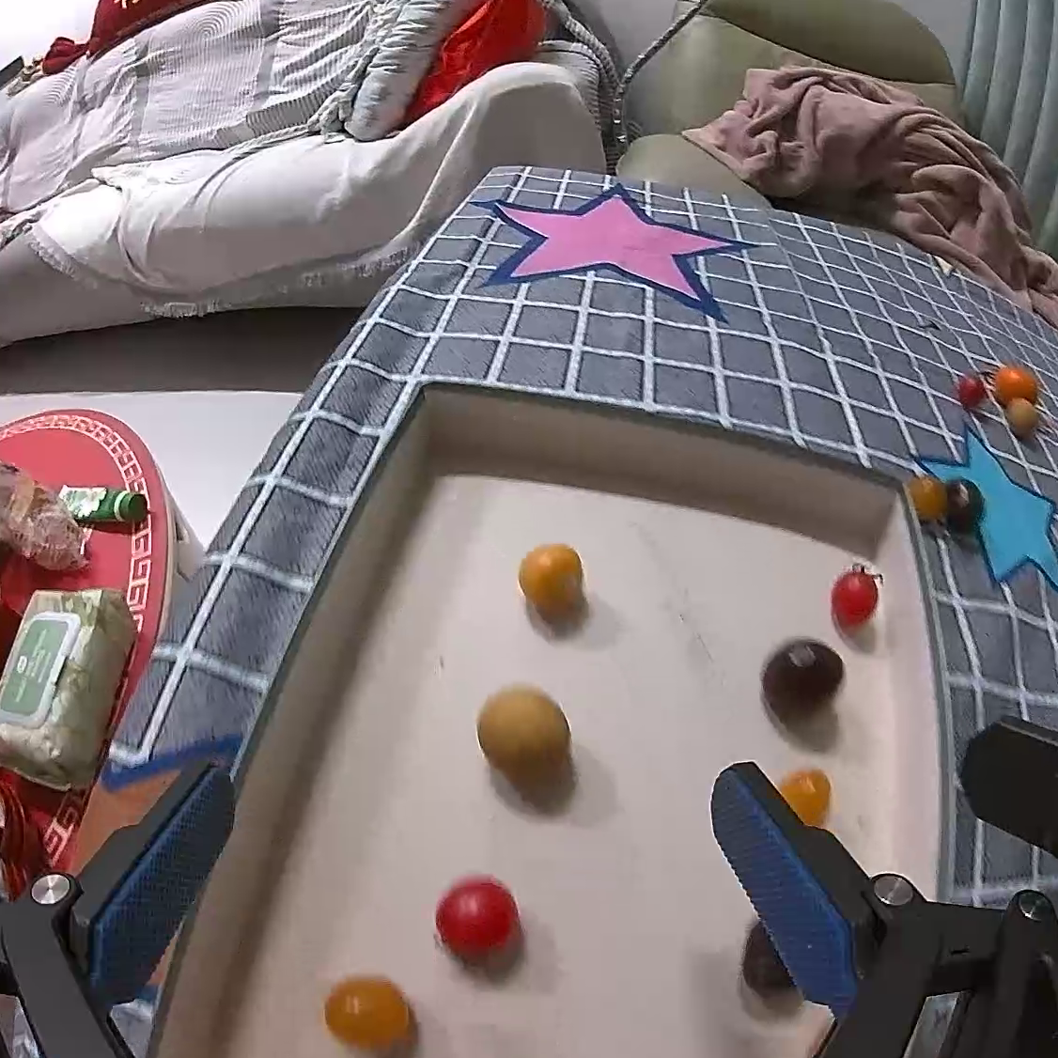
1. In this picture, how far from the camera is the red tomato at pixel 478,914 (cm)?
13.4 cm.
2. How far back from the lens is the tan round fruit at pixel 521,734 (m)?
0.156 m.
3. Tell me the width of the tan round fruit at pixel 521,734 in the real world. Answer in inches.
1.0 in.
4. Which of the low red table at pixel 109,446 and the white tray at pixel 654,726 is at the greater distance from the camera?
The low red table.
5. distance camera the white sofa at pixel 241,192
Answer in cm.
82.9 cm.
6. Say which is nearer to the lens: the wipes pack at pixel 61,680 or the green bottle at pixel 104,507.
The wipes pack.
